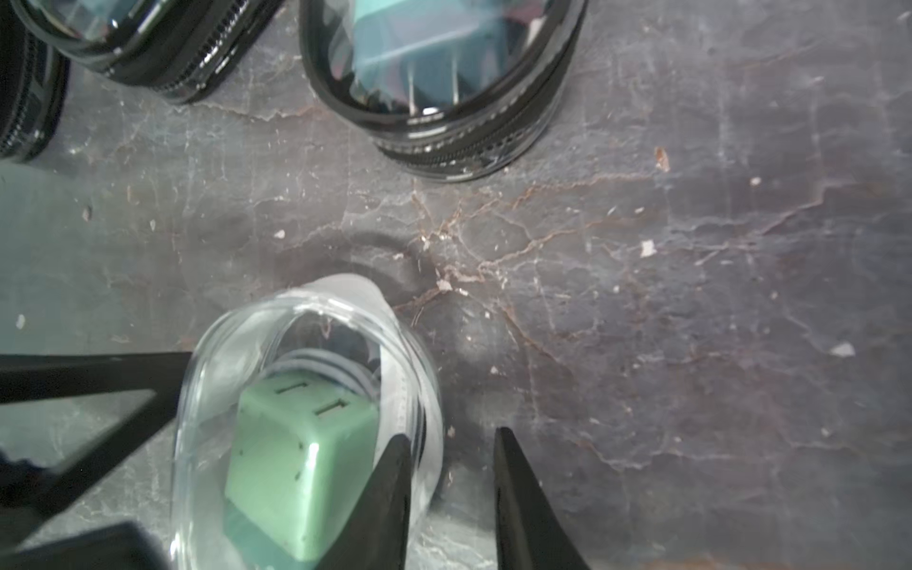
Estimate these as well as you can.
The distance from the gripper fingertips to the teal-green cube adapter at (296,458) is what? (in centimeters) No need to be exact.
4
